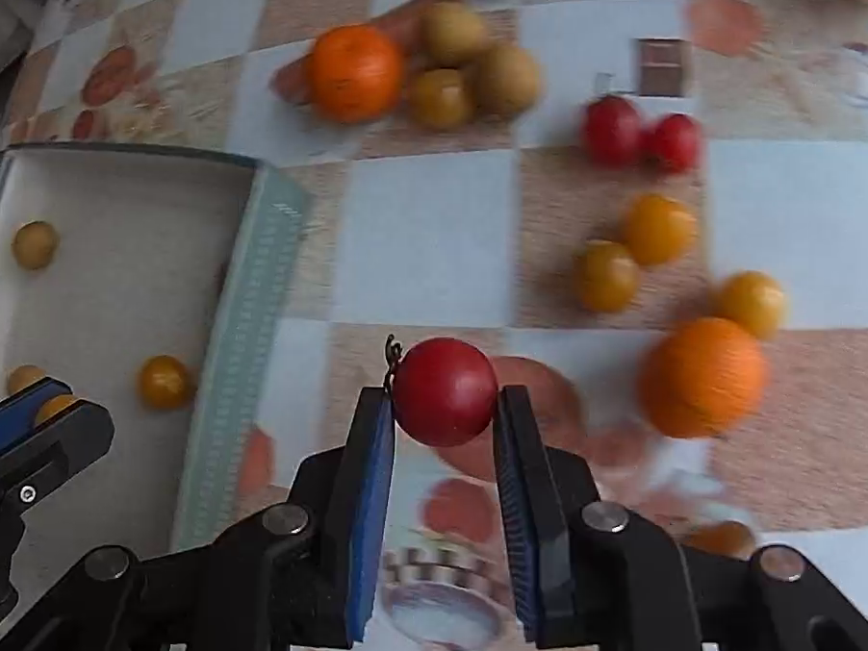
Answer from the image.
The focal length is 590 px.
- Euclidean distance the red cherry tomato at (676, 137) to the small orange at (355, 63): 11.3 cm
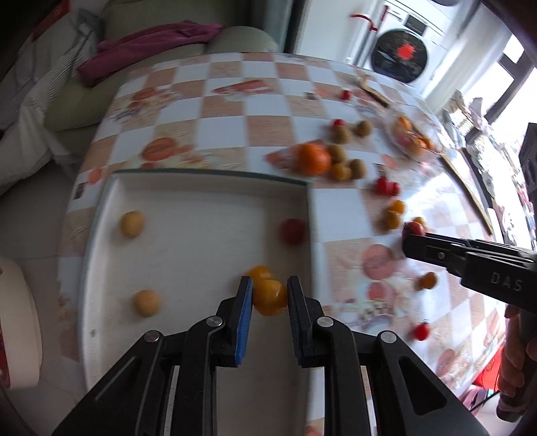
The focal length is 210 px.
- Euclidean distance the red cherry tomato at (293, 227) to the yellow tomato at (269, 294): 9.1 cm
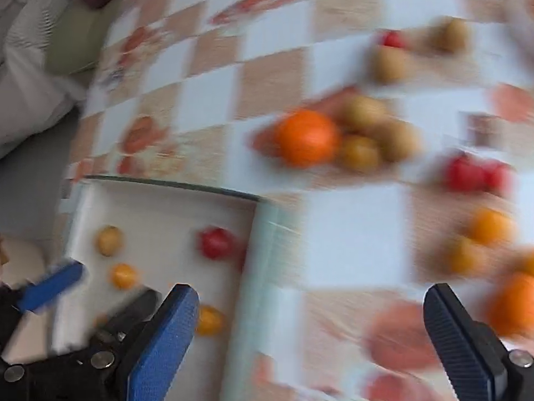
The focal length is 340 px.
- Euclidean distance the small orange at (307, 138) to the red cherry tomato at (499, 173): 11.3 cm
